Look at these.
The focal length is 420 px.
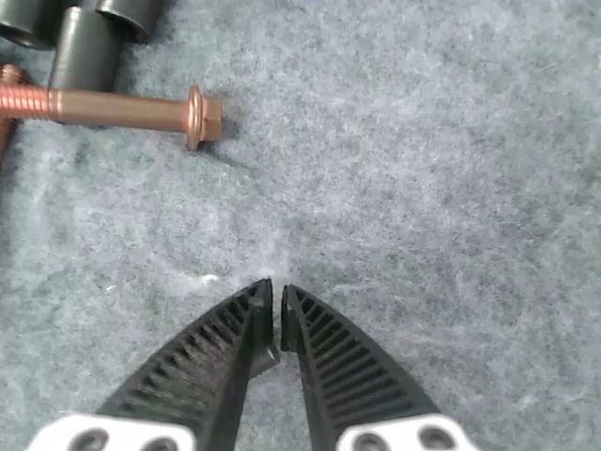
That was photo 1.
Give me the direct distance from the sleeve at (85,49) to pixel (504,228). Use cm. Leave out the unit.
14.8

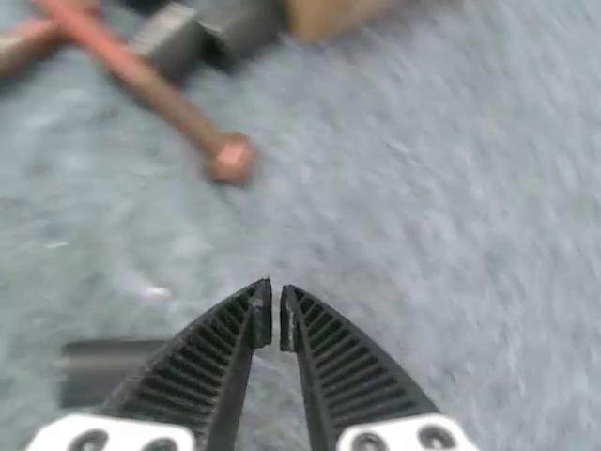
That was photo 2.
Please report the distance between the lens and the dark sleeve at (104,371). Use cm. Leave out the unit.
12.3

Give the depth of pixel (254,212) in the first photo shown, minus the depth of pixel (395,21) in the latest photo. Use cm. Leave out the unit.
-6.0

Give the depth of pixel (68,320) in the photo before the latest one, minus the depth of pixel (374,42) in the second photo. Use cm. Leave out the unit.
-5.8

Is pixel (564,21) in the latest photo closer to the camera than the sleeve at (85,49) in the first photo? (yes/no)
no

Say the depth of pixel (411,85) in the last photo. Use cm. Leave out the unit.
20.2

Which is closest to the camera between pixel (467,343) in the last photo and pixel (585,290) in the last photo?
pixel (467,343) in the last photo

